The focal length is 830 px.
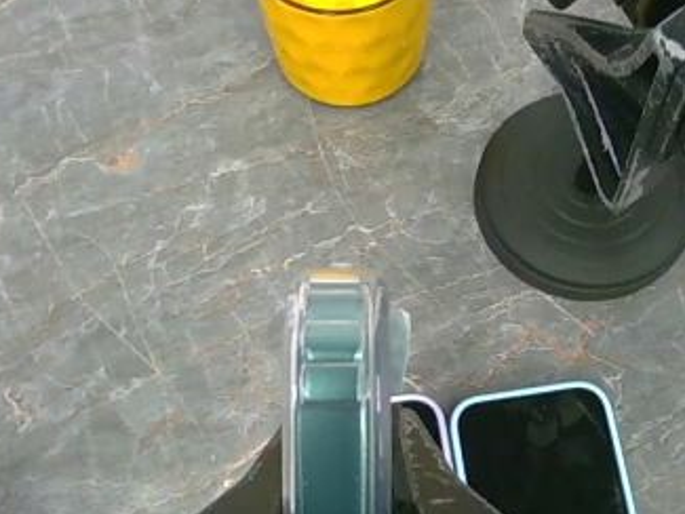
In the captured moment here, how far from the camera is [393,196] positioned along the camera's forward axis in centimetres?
43.4

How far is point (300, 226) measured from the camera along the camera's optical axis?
431 mm

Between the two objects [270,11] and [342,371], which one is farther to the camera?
[270,11]

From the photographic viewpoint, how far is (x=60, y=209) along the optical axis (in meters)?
0.444

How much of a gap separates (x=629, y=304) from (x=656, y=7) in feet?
0.551

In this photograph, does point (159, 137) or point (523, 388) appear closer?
point (523, 388)

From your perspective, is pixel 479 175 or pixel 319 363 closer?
pixel 319 363

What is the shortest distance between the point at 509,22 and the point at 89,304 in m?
0.274

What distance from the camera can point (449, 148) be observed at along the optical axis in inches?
17.42

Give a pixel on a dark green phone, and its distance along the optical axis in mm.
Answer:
(346,426), 89 mm

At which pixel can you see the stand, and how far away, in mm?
[580,245], 398 mm

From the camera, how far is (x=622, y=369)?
1.289 feet

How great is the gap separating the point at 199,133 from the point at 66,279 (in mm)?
105

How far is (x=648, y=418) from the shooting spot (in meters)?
0.383

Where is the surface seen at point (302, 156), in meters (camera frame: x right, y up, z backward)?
(-0.021, 0.053, -0.447)

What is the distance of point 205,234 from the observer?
43.3 centimetres

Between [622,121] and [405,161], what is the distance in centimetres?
17.8

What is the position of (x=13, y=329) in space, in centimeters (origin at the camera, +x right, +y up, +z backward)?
(-16.7, -3.7, -42.1)

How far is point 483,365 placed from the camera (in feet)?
1.306
